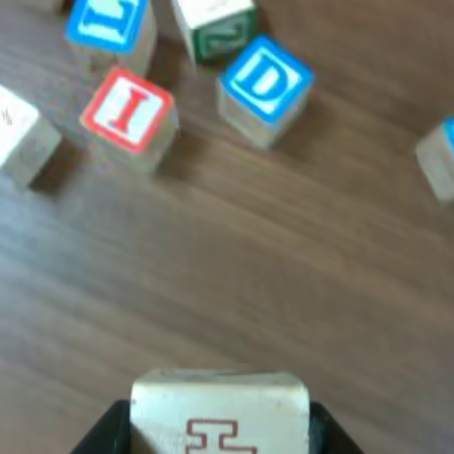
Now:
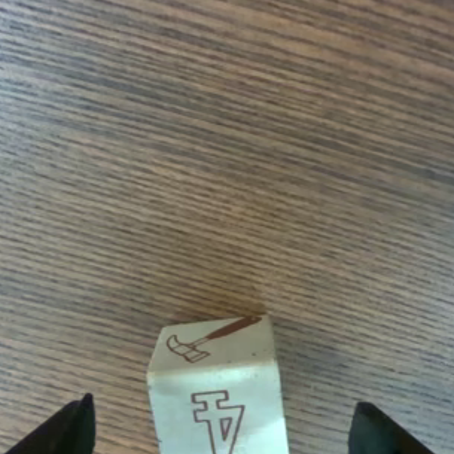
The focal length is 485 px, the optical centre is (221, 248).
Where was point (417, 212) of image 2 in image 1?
out of view
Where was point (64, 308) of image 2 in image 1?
out of view
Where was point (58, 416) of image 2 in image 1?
on the gripper
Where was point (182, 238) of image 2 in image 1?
out of view
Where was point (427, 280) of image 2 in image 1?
out of view
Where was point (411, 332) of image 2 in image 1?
out of view
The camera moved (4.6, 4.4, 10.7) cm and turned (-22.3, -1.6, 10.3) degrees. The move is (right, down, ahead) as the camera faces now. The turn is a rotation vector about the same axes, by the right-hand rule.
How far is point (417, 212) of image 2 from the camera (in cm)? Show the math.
In image 1: out of view, so can't triangulate
Depth by eye ≈ 12.8 cm
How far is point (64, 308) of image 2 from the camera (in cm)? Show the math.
In image 1: out of view, so can't triangulate
Depth by eye ≈ 13.6 cm
